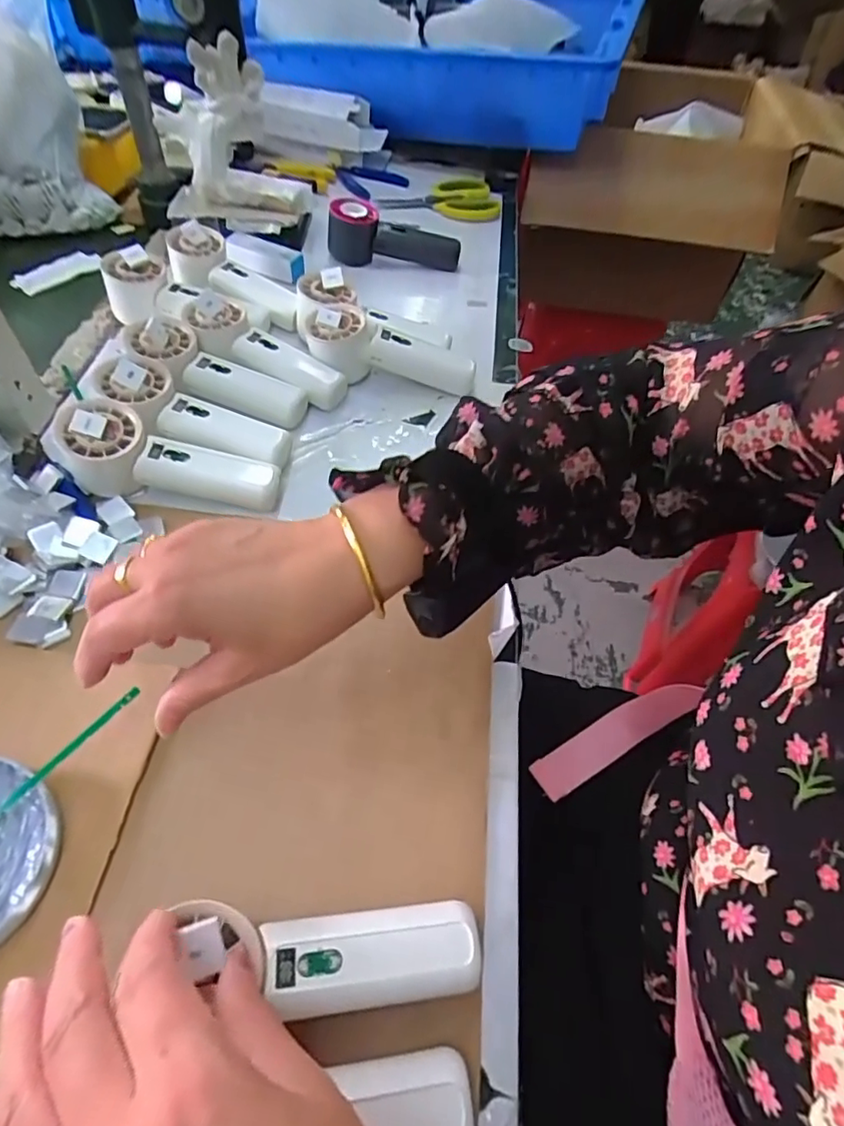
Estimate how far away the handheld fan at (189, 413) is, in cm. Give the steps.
Opposite edges: (97, 367), (283, 468)
Real span ≈ 17.4 cm
Span in pixels = √((283 − 97)² + (468 − 367)²) = 212 px
Focal length ≈ 570 px
Distance from the camera = focal length × real span ÷ span in pixels = 570 × 17.4 ÷ 212 = 46.8 cm
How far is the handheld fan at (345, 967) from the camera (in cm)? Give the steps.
Opposite edges: (190, 959), (482, 959)
Real span ≈ 13.2 cm
Span in pixels = 482 − 190 = 292 px
Distance from the camera = focal length × real span ÷ span in pixels = 570 × 13.2 ÷ 292 = 25.8 cm
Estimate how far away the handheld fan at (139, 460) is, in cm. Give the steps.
Opposite edges: (53, 420), (272, 511)
Real span ≈ 18.3 cm
Span in pixels = √((272 − 53)² + (511 − 420)²) = 237 px
Distance from the camera = focal length × real span ÷ span in pixels = 570 × 18.3 ÷ 237 = 44.0 cm
